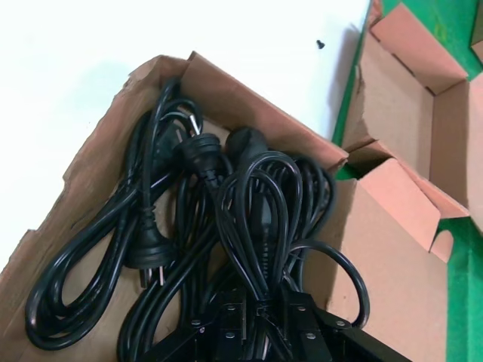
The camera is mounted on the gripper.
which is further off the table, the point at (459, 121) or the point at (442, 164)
The point at (459, 121).

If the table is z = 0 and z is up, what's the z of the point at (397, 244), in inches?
Around 0.9 in.

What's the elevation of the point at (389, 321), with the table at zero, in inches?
Around 0.6 in.

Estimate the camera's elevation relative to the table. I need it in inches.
Around 9.5 in.

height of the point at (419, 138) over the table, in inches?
Around 0.0 in.

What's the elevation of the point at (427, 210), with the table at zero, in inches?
Around 1.3 in.

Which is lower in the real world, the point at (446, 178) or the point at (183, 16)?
The point at (183, 16).

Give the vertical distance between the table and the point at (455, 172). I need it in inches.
Around 1.3 in.

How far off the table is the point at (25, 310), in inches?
Around 1.2 in.

